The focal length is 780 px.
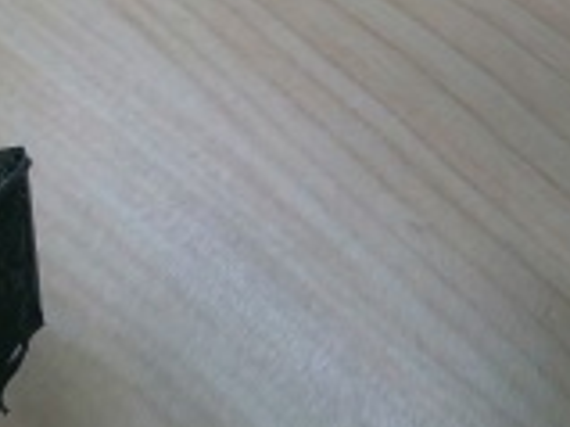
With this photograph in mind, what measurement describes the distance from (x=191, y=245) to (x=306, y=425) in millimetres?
32

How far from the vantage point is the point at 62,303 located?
0.397 feet

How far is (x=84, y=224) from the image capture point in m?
0.13

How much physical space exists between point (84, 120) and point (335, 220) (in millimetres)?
47

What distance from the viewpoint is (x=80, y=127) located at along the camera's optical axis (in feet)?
0.44

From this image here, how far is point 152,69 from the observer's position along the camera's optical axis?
0.454 feet

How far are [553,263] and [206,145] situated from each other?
0.06 meters

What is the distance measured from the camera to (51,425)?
114 mm

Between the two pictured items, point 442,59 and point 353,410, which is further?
point 442,59

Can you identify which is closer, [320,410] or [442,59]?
[320,410]

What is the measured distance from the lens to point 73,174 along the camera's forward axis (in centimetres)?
13.0

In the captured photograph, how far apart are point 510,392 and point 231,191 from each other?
5.3 centimetres

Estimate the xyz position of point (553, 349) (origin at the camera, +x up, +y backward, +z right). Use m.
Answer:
(-0.020, -0.118, 0.040)

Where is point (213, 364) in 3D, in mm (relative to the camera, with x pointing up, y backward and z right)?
(-22, -117, -11)

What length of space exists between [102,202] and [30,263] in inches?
1.38

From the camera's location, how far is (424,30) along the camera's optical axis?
5.59 inches

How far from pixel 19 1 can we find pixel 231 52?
0.04m

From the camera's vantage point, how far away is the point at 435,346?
0.389ft

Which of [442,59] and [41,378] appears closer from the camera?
[41,378]

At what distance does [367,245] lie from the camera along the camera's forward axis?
125 millimetres

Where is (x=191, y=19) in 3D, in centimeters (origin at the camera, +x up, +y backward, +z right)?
(3.6, -14.3, -1.7)
